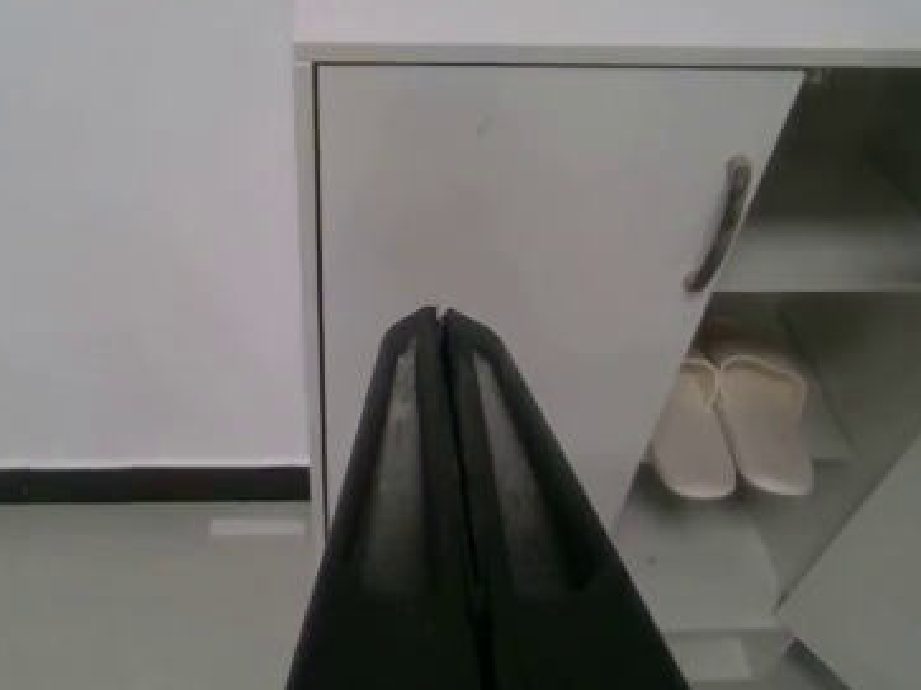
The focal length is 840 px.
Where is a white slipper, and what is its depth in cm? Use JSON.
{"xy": [762, 397], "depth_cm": 89.7}
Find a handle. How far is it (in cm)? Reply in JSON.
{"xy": [739, 171], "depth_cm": 50.7}
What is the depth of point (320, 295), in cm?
54.5
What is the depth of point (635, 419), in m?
0.692
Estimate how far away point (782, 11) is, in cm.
47.1
